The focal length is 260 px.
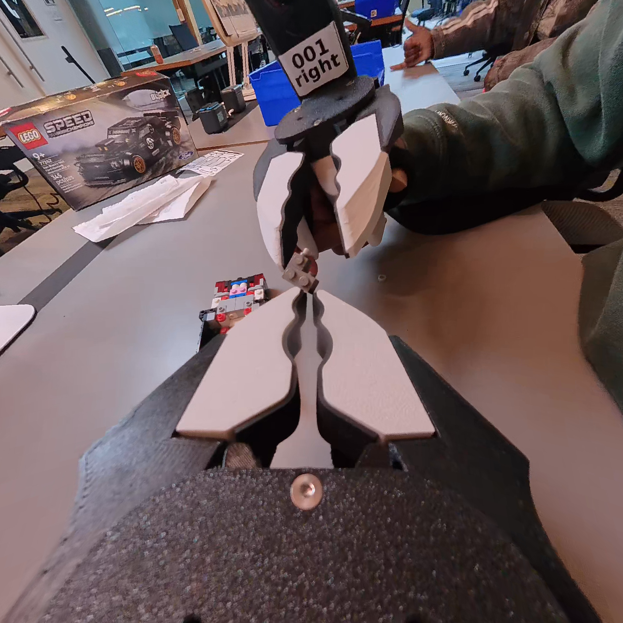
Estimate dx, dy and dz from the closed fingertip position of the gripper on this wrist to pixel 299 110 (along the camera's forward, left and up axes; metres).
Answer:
(0.046, 0.008, 0.136)

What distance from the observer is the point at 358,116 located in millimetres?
159

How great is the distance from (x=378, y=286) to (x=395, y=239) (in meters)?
0.077

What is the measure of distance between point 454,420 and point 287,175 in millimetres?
151

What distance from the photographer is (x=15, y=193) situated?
3048 mm

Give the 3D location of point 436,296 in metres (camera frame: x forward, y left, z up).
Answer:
(0.232, -0.111, 0.013)

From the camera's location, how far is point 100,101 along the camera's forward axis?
43.0cm

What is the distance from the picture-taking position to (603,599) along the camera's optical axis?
0.112 meters

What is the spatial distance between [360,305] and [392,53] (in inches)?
56.45

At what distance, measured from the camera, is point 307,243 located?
7.05 inches

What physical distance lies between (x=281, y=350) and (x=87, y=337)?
28.2 cm

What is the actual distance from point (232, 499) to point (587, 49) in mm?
392

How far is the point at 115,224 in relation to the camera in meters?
0.379

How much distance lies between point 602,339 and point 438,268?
12.3 cm

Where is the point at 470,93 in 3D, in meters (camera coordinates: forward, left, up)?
(2.838, -1.721, 2.369)

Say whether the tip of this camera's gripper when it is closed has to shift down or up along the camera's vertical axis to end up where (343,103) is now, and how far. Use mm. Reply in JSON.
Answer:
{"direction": "up", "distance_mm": 121}

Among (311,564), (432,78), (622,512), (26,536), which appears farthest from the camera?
(432,78)

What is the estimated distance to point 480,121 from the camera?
0.249 metres

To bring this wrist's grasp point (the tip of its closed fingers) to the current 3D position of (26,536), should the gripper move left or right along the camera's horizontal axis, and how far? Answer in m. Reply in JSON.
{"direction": "left", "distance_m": 0.173}

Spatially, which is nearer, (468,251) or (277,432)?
(277,432)

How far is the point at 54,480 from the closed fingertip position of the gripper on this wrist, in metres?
0.218

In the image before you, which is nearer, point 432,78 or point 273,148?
point 273,148

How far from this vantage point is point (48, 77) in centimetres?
382.1

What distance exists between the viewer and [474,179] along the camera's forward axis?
27.5 centimetres

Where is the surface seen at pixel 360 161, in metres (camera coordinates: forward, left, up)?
(0.132, -0.025, 0.076)

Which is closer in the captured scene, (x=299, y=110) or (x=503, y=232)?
(x=299, y=110)

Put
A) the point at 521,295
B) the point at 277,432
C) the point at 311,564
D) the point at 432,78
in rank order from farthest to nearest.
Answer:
the point at 432,78
the point at 521,295
the point at 277,432
the point at 311,564
